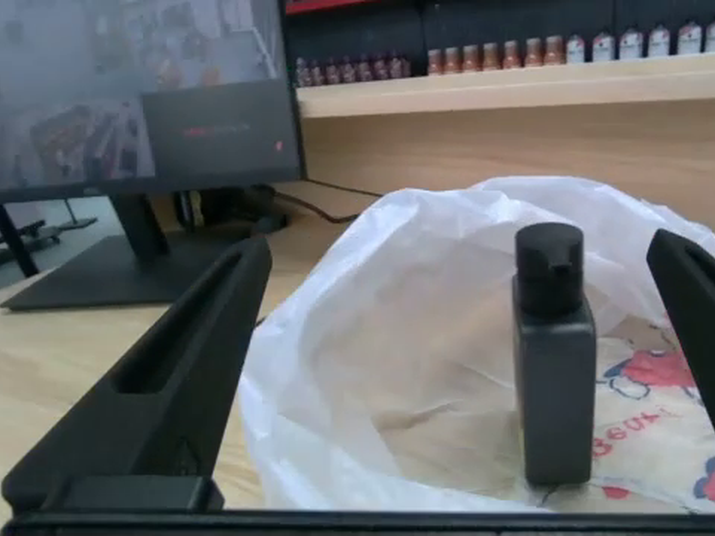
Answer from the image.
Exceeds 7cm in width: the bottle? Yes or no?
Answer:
No.
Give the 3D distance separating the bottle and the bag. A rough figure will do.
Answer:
roughly 12cm
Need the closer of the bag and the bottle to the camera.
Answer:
The closer one is the bottle.
